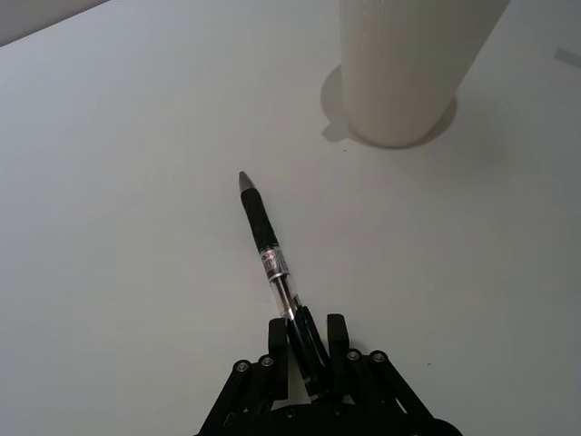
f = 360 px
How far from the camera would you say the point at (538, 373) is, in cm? 16.7 centimetres
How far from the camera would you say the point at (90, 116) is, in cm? 24.6 centimetres
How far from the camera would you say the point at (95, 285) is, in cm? 19.1 centimetres
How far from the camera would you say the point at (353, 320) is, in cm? 18.0 centimetres
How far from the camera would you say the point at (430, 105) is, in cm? 19.6 centimetres
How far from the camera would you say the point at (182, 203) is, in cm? 21.3 centimetres
